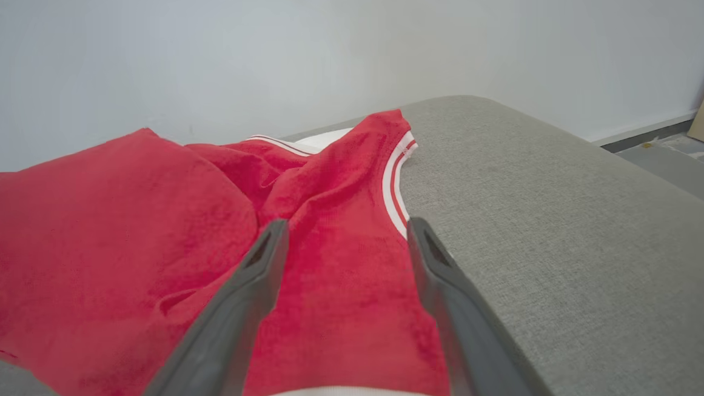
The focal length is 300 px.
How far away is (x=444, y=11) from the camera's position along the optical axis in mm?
560

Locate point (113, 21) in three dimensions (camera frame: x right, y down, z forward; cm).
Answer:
(-36.9, -27.3, 46.8)

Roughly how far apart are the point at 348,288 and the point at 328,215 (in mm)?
69

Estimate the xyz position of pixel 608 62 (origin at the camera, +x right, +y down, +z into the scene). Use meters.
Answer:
(0.599, -0.319, 0.676)

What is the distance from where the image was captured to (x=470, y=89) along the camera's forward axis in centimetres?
63.9

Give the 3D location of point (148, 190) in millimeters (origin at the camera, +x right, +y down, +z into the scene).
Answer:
(-133, -5, 196)

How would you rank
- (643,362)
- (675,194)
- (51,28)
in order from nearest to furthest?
1. (643,362)
2. (675,194)
3. (51,28)

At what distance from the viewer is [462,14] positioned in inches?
22.35

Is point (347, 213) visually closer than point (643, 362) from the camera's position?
No

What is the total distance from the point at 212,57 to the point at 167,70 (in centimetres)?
7.7

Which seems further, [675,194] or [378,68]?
[378,68]

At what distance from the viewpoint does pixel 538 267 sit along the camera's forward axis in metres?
0.17

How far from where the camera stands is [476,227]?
0.685ft

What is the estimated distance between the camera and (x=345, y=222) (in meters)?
0.23

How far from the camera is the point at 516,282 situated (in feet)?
0.56

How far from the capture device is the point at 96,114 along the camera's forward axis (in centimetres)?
52.0

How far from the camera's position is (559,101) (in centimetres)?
69.9

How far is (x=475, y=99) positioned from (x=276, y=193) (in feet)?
1.21

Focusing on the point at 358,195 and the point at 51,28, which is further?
the point at 51,28

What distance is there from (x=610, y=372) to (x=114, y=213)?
288 mm

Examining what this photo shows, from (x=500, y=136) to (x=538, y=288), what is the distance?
204 millimetres

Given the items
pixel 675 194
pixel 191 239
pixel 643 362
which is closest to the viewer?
pixel 643 362

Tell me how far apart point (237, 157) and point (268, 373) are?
0.577 ft
